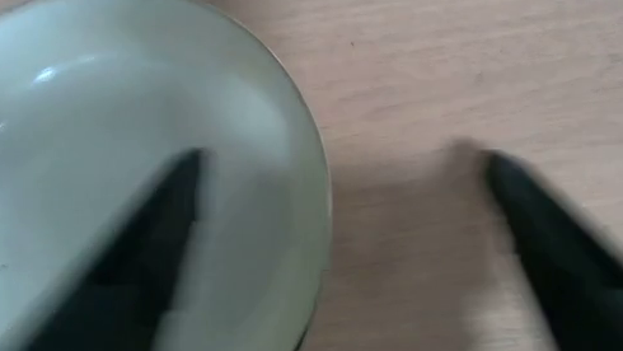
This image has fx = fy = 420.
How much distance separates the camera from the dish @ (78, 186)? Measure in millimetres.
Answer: 144
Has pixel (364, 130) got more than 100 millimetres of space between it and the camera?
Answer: yes
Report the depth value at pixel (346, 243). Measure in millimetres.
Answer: 129
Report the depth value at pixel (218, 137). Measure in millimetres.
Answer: 142
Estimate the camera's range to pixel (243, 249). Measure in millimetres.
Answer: 133
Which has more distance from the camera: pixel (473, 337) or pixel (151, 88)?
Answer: pixel (151, 88)
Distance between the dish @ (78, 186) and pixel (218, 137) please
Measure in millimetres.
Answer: 52
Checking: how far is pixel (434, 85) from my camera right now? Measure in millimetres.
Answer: 142
